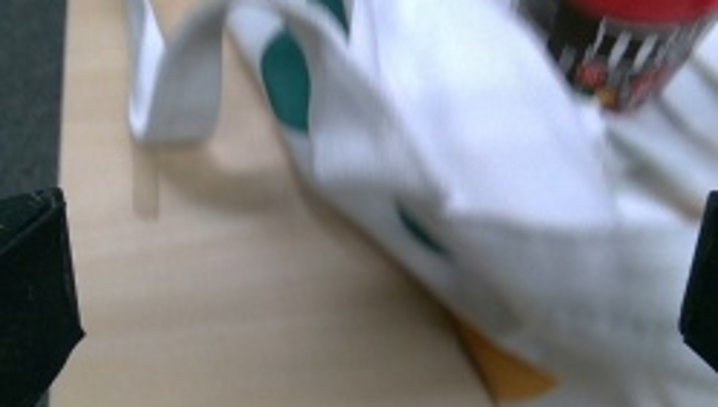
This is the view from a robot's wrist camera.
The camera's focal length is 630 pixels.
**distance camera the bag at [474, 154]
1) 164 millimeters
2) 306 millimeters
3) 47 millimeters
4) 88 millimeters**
1)

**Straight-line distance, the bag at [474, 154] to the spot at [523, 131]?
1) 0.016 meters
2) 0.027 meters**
1)

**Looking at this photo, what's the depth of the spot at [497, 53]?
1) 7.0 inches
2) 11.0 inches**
1)

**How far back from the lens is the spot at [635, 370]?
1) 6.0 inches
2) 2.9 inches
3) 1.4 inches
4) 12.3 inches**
1)

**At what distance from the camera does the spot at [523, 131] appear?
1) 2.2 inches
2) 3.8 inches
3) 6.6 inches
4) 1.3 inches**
3)

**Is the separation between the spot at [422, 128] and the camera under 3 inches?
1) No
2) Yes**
1)

